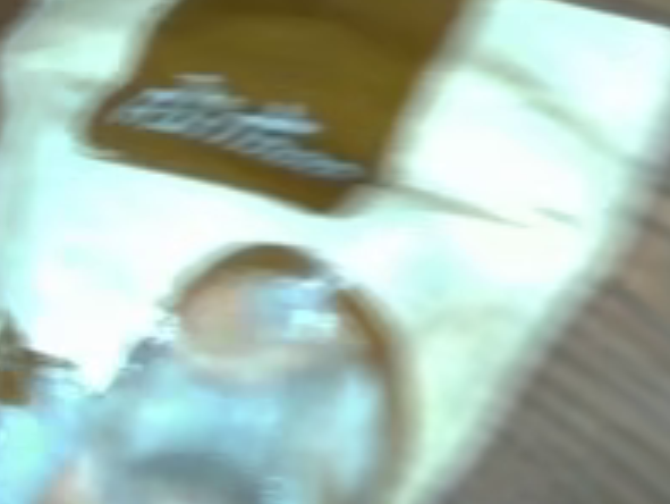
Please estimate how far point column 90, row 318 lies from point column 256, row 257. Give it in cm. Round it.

5 centimetres

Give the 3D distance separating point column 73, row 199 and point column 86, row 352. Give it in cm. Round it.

3 centimetres

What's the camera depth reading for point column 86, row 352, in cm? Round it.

23 centimetres

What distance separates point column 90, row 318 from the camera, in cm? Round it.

23 centimetres

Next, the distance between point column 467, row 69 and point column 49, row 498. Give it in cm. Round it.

12 centimetres

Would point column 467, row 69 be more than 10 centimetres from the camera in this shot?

Yes

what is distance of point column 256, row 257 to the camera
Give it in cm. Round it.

21 centimetres

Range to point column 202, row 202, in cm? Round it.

22 centimetres

